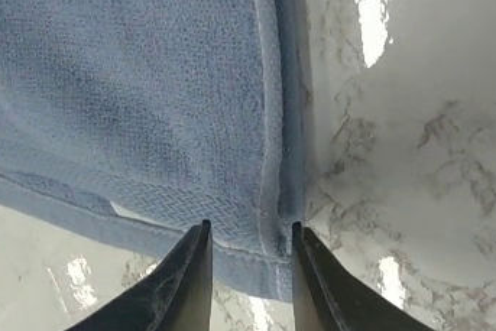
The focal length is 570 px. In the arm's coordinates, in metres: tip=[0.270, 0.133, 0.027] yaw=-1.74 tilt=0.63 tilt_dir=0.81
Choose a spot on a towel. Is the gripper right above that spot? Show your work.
Towel: pixel (46, 23)
Where the gripper would land: (268, 221)
Offset right in the image ≈ -0.077 m
Offset up in the image ≈ 0.044 m
Image right, in the arm's axes = (cos(yaw), sin(yaw)) = (cos(-1.74), sin(-1.74)) = (-0.168, -0.986)
Image up, in the arm's axes = (-sin(yaw), cos(yaw)) = (0.986, -0.168)
Move = offset right × image right + offset up × image up = -0.077 × (-0.168, -0.986) + 0.044 × (0.986, -0.168) = (0.056, 0.069) m
Target = tip + move = (0.270, 0.133) + (0.056, 0.069) = (0.326, 0.202) m
Distance to move = √(0.056² + 0.069²) = 0.089 m
Lined up (within 0.02 m)? 0.089 ≥ 0.02, so no
